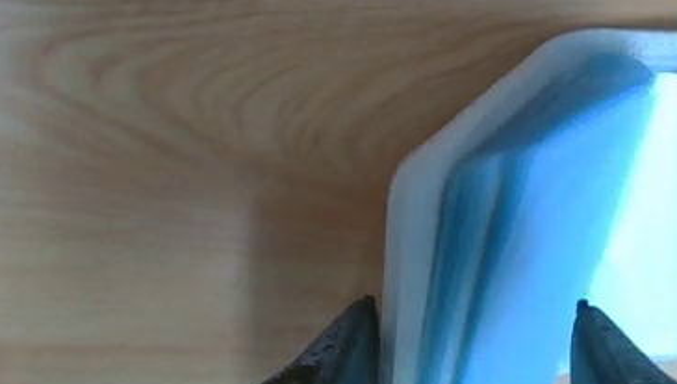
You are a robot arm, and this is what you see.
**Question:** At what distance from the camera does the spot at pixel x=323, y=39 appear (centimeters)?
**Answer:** Maybe 15.3 centimeters.

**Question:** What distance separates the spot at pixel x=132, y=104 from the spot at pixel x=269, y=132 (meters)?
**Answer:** Close to 0.025 meters.

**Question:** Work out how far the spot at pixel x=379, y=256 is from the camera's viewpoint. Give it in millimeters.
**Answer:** The depth is 185 millimeters.

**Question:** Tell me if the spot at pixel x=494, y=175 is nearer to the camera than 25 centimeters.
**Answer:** Yes.

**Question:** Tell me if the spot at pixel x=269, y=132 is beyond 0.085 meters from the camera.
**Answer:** Yes.

